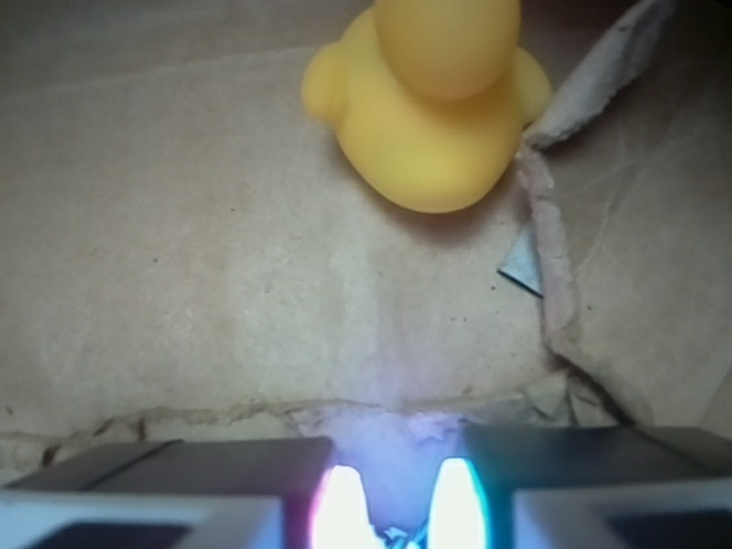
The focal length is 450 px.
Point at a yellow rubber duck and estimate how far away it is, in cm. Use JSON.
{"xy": [428, 89], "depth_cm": 5.7}
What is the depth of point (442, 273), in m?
0.073
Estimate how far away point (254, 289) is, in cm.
7.2
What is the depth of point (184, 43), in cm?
8.0
